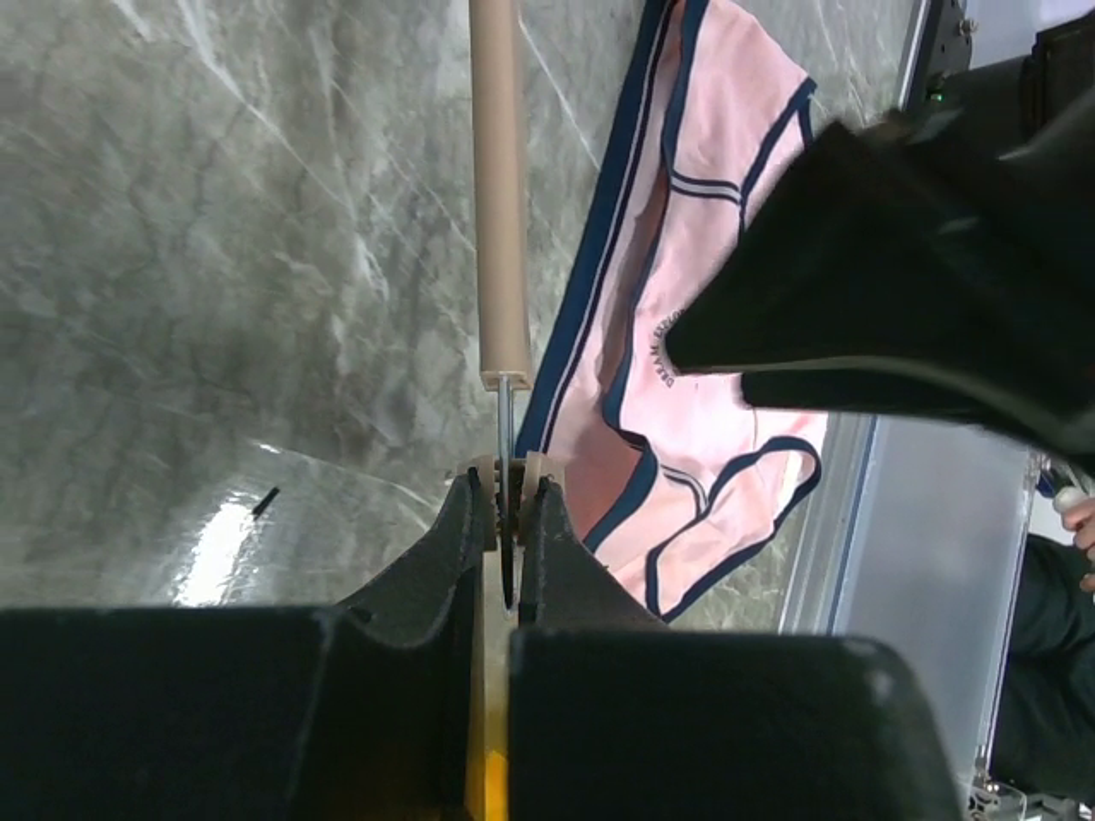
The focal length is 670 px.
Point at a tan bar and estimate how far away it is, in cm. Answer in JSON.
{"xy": [497, 29], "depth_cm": 14.1}
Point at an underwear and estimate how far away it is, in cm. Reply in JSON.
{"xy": [686, 478], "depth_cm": 28.9}
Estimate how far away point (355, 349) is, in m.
0.210
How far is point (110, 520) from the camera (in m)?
0.169
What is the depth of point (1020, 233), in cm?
14.9
